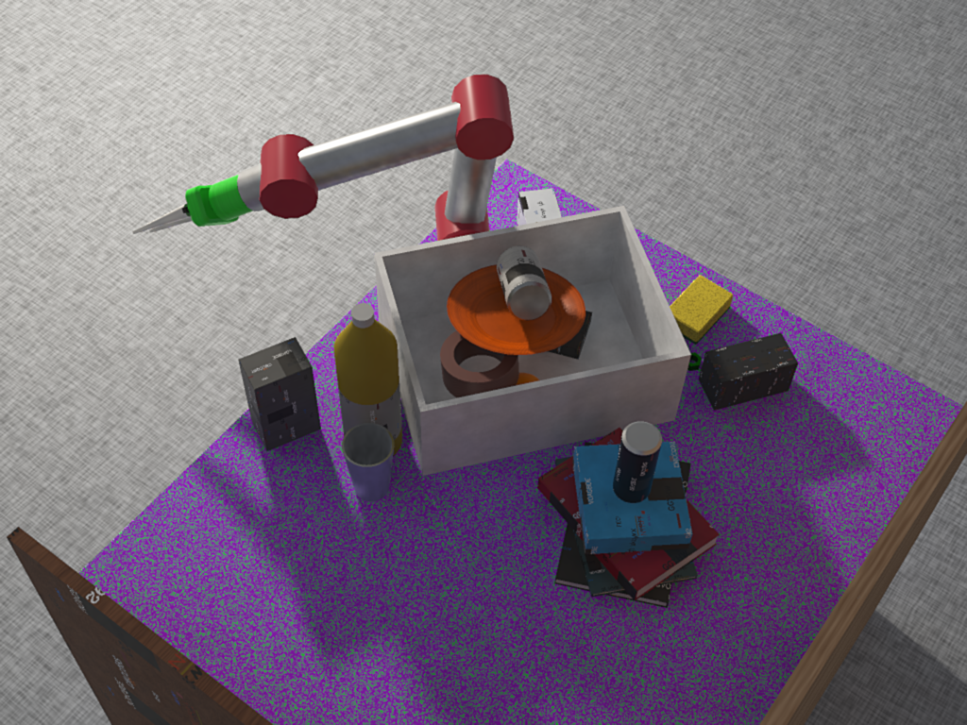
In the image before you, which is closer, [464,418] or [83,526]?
[464,418]

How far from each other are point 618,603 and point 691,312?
0.517m

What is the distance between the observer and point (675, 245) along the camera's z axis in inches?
125.03

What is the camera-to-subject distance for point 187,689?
163.3 cm

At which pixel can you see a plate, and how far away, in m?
[500, 328], 1.987 m

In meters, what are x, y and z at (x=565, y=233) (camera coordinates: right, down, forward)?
(0.128, -0.202, 2.076)

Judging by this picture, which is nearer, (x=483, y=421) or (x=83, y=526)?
(x=483, y=421)

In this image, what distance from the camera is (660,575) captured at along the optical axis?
182.5 cm

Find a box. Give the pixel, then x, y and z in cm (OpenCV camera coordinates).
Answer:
(280, 393), at (-29.1, 4.4, 190.0)

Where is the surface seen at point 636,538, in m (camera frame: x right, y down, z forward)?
(0.209, 0.241, 1.814)

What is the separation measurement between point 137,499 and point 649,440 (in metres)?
1.373

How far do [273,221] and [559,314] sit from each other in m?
1.367

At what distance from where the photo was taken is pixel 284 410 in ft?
6.351

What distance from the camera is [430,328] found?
2.136 m

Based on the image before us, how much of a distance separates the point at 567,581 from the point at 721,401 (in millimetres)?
394

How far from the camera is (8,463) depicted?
2781 mm

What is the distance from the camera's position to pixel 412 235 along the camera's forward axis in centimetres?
317.9

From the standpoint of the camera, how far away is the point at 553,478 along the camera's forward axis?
191.4cm

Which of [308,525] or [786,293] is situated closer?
[308,525]
